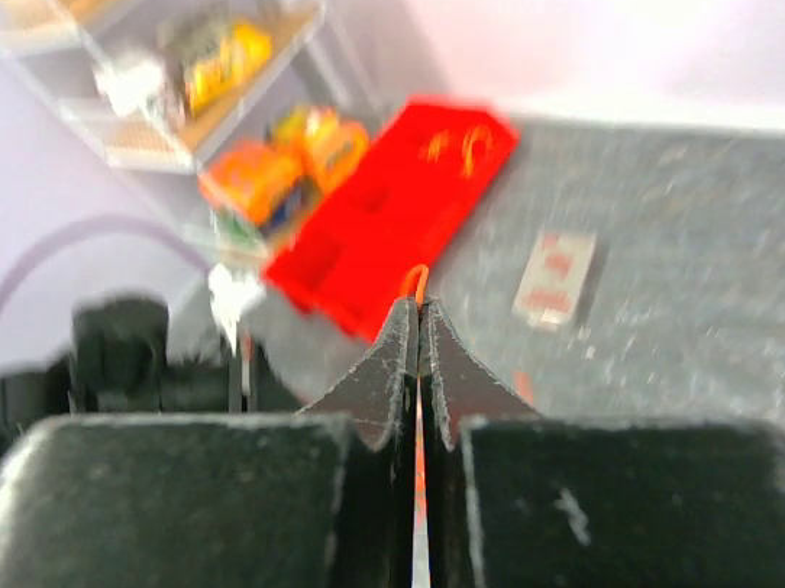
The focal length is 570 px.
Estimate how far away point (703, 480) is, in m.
0.032
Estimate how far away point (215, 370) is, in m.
0.512
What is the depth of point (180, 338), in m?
0.824
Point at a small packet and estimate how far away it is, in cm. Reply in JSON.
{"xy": [559, 265], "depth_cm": 63.5}
